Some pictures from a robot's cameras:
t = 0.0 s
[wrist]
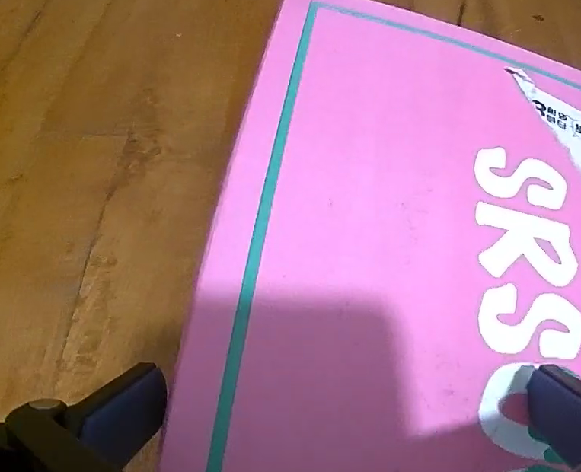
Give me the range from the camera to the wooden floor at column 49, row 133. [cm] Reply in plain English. Its depth is about 36.9 centimeters.
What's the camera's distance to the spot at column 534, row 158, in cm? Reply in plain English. Depth: 18.3 centimeters.
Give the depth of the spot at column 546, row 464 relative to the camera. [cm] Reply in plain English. The spot at column 546, row 464 sits about 13.0 centimeters away.
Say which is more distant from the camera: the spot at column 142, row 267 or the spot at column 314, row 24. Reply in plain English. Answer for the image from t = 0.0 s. That's the spot at column 142, row 267.
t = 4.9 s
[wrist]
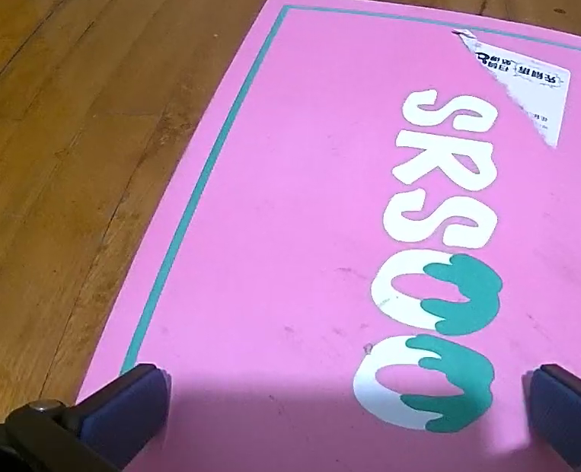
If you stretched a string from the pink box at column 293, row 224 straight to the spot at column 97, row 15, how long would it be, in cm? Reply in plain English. Approximately 44.4 centimeters.
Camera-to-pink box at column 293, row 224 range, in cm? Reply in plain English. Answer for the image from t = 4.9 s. Looks like 18.5 centimeters.
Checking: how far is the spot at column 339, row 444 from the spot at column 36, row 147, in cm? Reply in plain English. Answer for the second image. Estimated: 35.5 centimeters.
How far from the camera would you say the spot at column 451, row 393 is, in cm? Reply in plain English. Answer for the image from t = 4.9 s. About 14.6 centimeters.
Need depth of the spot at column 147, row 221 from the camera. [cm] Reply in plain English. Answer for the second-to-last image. Its depth is about 33.6 centimeters.
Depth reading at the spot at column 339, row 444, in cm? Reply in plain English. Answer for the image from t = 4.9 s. Approximately 14.1 centimeters.
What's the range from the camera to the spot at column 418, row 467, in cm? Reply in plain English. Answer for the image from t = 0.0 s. 12.7 centimeters or so.
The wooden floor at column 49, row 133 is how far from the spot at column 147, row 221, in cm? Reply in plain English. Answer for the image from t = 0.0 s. About 10.9 centimeters, straight-line.
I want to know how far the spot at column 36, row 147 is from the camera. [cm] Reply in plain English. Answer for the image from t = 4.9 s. It's 40.1 centimeters away.
